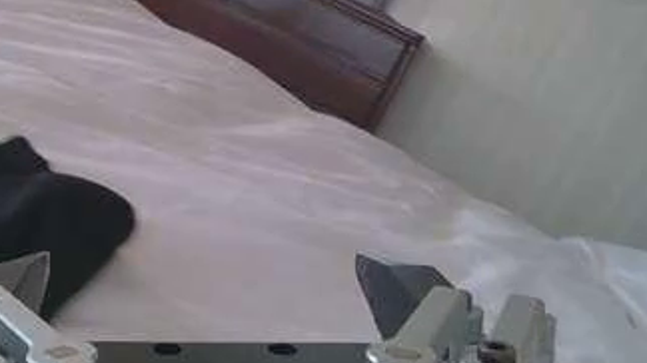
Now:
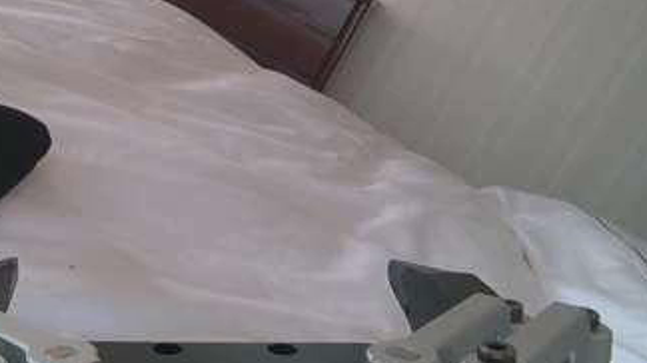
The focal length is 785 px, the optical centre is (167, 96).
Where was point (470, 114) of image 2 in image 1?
[529, 160]
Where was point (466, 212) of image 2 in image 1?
[560, 268]
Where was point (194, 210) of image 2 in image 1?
[268, 274]
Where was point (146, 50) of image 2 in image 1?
[197, 93]
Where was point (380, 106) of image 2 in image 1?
[432, 153]
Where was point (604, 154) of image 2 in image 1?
out of view
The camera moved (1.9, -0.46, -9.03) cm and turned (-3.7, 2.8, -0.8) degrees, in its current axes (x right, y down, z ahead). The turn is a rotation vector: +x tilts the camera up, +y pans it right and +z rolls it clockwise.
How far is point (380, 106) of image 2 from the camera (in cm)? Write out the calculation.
Match in image 1: (432, 153)
Lens distortion: small
Without the rotation = (432, 153) rotated by (3.7, -2.8, 0.8) degrees = (389, 105)
Disparity in x = 389 - 380 = 9 px, too small to triangulate
Estimated depth ≈ 349.8 cm
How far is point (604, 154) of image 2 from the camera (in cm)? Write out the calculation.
Match in image 1: out of view, so can't triangulate
Estimated depth ≈ 324.0 cm
